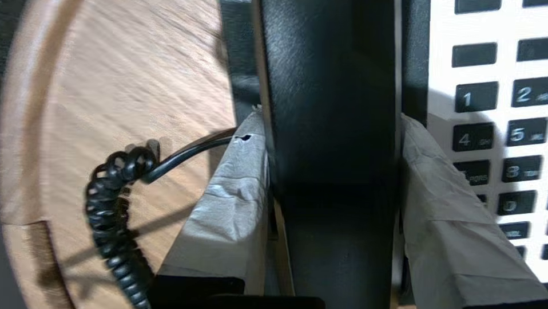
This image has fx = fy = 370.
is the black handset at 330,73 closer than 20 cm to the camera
yep
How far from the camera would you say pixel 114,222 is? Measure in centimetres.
19.3 cm
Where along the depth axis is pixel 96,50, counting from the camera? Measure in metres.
0.177 m
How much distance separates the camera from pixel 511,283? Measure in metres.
0.072 m
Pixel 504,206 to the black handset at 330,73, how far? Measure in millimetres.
102 mm
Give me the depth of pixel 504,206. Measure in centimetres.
14.7 cm
